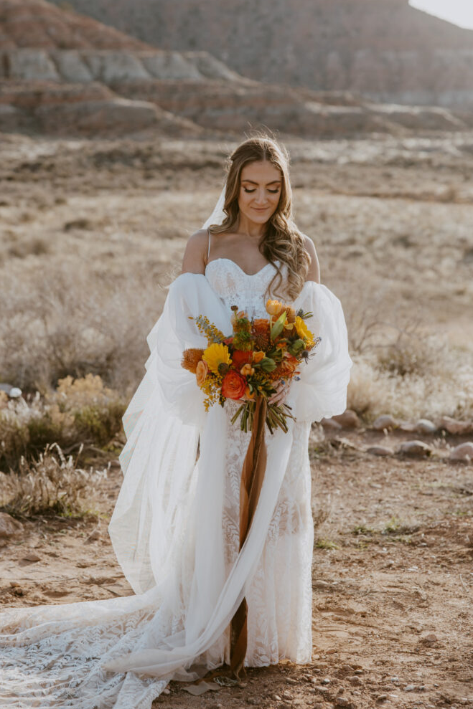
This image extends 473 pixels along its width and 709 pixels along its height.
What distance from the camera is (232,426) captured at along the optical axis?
129 inches

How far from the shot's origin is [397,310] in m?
10.9

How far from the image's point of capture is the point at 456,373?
8.90m

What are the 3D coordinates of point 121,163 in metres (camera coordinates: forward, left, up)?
(37.77, 5.80, 9.67)

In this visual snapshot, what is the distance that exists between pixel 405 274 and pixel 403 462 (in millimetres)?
10200

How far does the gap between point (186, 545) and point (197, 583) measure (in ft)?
0.66

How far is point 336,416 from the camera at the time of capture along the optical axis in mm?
7370

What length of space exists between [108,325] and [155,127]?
47195 mm

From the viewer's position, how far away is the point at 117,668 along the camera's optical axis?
3080 mm

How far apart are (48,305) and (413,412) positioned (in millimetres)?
4726

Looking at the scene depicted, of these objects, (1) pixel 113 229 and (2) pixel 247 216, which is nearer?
(2) pixel 247 216

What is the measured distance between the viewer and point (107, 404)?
21.8ft

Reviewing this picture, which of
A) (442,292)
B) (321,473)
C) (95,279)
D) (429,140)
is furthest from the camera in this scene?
(429,140)

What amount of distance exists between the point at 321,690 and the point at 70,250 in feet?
47.5

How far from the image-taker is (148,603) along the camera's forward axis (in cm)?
351

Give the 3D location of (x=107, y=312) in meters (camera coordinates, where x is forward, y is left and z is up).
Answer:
(8.52, 1.47, 0.48)

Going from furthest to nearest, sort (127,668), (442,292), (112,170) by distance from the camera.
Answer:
(112,170) > (442,292) > (127,668)

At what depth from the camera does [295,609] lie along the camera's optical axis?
3.29 m

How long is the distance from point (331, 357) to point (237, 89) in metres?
62.0

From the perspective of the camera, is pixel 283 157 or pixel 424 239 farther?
pixel 424 239

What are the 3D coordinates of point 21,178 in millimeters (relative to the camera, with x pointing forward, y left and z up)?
(31579, 9085, 7450)

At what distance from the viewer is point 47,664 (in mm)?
3180

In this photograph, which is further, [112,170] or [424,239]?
[112,170]
